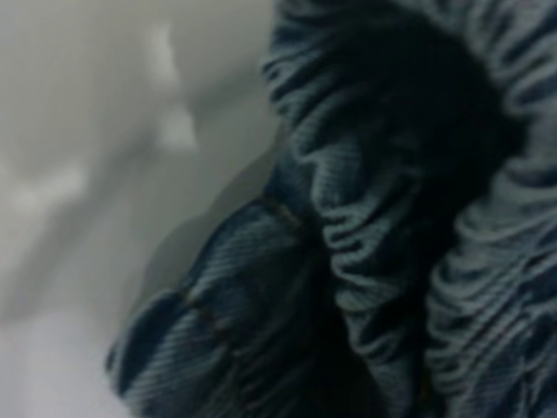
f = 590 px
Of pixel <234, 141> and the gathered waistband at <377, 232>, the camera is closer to the gathered waistband at <377, 232>.
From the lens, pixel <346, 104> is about 0.095m away.
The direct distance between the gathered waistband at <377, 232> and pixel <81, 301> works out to 0.058m.
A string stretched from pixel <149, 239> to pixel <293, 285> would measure 0.031m.
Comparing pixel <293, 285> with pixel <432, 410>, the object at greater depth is pixel <293, 285>.
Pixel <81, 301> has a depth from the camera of 0.113m.
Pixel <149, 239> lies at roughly 0.117m from the camera.
